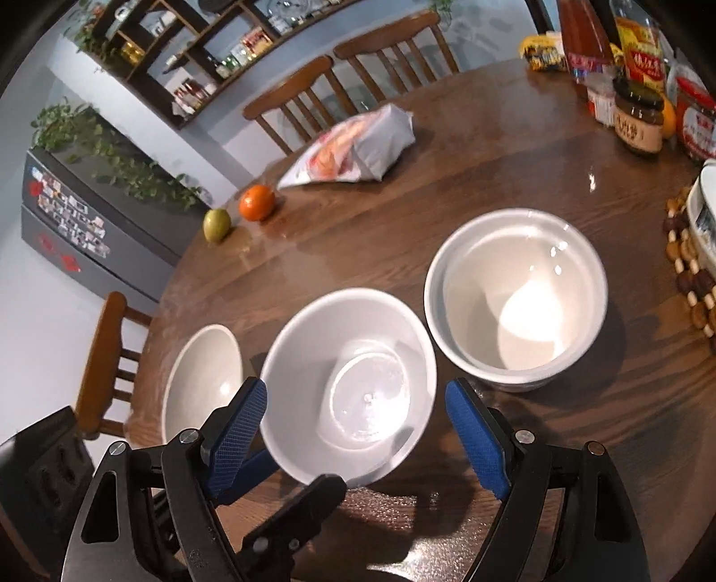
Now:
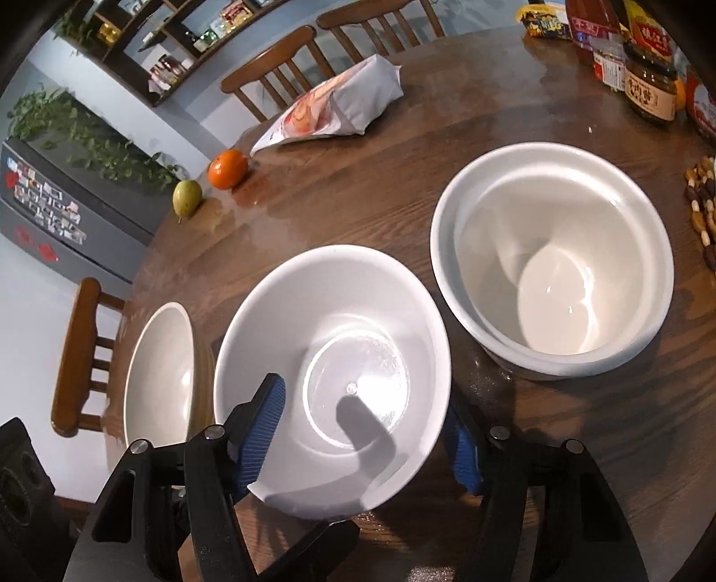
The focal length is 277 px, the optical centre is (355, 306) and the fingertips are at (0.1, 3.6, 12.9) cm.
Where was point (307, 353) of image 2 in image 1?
[333, 371]
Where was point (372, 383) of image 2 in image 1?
[384, 393]
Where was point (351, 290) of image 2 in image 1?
[368, 322]
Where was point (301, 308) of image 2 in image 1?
[328, 336]
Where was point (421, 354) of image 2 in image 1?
[420, 373]
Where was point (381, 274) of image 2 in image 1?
[391, 311]
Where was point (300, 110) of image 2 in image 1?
[324, 155]
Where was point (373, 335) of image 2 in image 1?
[386, 357]
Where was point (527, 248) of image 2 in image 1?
[508, 289]
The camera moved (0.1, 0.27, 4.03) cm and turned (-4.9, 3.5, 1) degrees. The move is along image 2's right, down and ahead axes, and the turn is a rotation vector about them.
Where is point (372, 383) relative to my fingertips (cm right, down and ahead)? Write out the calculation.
In image 1: (384, 393)
Lens distortion: too large to triangulate
Depth ≈ 13.2 cm
Right of the camera = (x - centre x) · depth / focal length = (372 - 355) · 13.2 / 277 = 0.8 cm
Down from the camera = (y - centre y) · depth / focal length = (383 - 306) · 13.2 / 277 = 3.7 cm
Offset = (right, down, depth) - fingertips = (0.8, 3.7, 13.2) - (0.1, 3.6, 12.9) = (0.7, 0.1, 0.3) cm
Is that point where the fingertips would close? yes
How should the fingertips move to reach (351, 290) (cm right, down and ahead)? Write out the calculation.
In image 1: (368, 322)
Lens distortion: small
With the camera's turn undone = (368, 322) rotated by (4.9, -3.5, -1) degrees = (351, 298)
Parallax in y = 298 - 290 = 8 px, too small to triangulate
Depth ≈ 13.1 cm
Right of the camera = (x - centre x) · depth / focal length = (351 - 355) · 13.1 / 277 = -0.2 cm
Down from the camera = (y - centre y) · depth / focal length = (290 - 306) · 13.1 / 277 = -0.8 cm
Offset = (right, down, depth) - fingertips = (-0.2, -0.8, 13.1) - (0.1, 3.6, 12.9) = (-0.3, -4.4, 0.2) cm
Is that point where the fingertips would close? no
